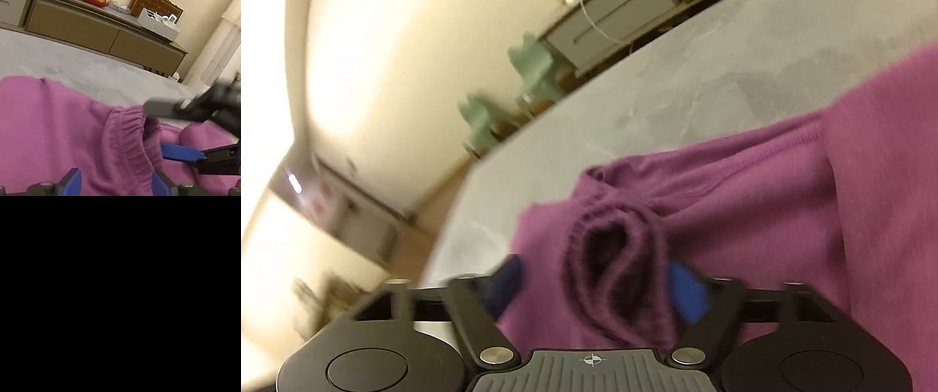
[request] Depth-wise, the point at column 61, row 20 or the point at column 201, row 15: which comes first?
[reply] the point at column 61, row 20
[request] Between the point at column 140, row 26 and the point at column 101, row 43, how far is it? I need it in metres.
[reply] approx. 0.34 meters
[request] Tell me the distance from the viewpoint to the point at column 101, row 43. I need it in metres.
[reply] approx. 1.42 meters
